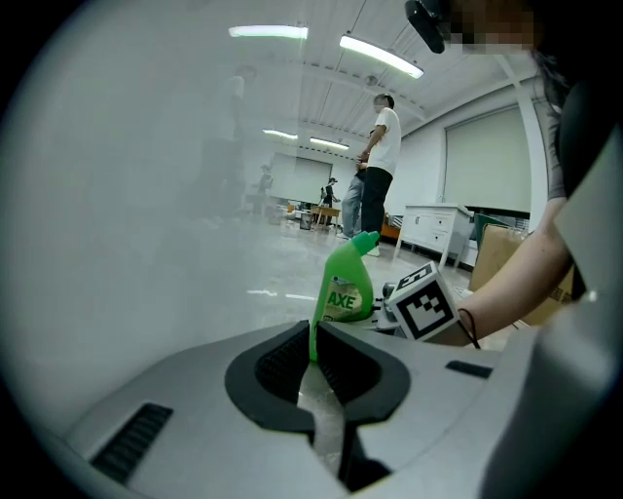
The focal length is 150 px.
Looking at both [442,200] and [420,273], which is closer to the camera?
[420,273]

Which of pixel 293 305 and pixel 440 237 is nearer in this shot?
pixel 293 305

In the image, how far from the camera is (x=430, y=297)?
13.0cm

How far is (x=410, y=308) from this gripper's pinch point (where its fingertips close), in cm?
10.7

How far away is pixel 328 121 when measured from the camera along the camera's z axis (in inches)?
128.83

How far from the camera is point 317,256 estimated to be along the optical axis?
3.051 feet

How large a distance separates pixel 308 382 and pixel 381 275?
2.337 ft

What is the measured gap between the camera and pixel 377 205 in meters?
1.307

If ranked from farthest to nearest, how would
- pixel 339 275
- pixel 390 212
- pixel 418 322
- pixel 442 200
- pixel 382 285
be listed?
pixel 390 212, pixel 442 200, pixel 382 285, pixel 339 275, pixel 418 322

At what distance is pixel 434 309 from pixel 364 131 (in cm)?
492.0

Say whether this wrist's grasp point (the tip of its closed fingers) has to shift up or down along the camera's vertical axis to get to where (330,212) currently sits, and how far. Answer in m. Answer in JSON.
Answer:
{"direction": "up", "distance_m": 0.729}

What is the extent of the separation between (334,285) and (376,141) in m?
1.701

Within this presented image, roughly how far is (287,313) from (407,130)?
14.404 feet

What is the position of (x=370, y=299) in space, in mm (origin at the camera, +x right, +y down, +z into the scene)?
(88, 75, 201)

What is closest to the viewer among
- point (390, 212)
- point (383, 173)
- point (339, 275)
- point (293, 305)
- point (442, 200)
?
point (339, 275)

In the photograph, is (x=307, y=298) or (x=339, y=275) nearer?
(x=339, y=275)

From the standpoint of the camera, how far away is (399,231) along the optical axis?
274.6 centimetres

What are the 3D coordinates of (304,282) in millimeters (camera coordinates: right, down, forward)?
(-23, 125, 545)

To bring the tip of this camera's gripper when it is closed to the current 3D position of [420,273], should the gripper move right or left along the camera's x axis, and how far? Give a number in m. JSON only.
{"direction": "right", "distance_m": 0.132}

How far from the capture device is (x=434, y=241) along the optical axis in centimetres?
169.6

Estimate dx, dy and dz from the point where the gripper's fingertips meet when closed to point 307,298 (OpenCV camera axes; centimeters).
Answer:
(-1.8, 9.9, 32.7)

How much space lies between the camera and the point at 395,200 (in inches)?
128.93

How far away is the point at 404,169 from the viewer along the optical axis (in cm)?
297.5

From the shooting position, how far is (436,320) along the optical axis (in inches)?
4.91

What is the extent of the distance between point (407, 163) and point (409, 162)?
0.063 m

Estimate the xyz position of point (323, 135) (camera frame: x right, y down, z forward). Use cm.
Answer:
(40.8, -347.1, 386.8)

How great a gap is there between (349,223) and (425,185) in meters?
1.897
